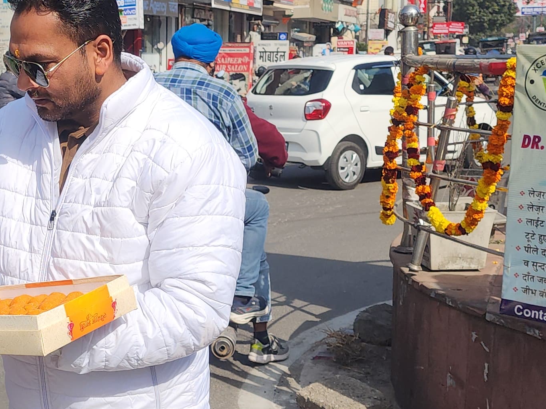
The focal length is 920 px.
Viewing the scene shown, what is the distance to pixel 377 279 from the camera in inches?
310

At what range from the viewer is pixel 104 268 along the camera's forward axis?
210cm

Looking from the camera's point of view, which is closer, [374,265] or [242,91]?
[374,265]

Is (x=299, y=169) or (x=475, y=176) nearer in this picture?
(x=475, y=176)

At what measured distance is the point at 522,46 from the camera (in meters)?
3.85

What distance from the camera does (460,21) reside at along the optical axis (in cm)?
7362

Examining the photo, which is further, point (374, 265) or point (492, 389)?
point (374, 265)

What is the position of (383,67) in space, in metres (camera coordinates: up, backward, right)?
(1.77, -12.32, 1.37)

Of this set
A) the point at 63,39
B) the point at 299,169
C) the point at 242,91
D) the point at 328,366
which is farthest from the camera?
the point at 242,91

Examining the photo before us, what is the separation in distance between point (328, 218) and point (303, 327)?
13.1ft

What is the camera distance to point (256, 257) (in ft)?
18.1

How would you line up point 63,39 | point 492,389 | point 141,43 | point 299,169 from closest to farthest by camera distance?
point 63,39
point 492,389
point 299,169
point 141,43

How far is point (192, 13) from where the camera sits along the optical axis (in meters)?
28.6

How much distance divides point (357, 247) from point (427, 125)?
4.15m

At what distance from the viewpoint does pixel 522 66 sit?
12.8 feet

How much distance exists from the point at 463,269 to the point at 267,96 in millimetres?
7548

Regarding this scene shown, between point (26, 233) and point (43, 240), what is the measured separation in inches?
2.4

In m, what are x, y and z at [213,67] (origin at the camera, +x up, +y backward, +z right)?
(2.30, -15.43, -1.01)

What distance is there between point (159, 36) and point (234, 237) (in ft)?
78.7

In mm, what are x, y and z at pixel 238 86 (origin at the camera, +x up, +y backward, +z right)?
(2342, -18395, -708)

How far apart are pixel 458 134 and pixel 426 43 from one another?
16.0 m

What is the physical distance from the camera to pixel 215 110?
5.14 metres

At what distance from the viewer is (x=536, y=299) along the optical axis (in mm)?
3894
